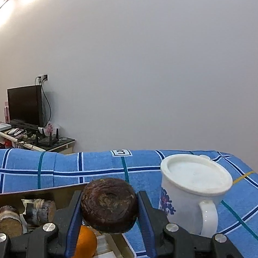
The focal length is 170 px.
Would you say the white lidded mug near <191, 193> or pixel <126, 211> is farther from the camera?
Of the pair the white lidded mug near <191, 193> and pixel <126, 211>, the one farther out is the white lidded mug near <191, 193>.

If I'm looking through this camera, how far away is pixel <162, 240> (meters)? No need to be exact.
The range from the camera to pixel <162, 240> is 0.07 meters.

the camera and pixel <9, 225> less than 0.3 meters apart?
Yes

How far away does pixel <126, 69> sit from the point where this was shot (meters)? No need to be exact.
Along the camera's viewing axis, pixel <126, 69> is 1.21 meters out.

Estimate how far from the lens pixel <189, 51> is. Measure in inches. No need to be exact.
The estimated depth of pixel <189, 51> from the camera is 39 inches.

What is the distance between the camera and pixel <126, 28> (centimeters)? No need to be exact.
The camera is separated from pixel <126, 28> by 114 centimeters.

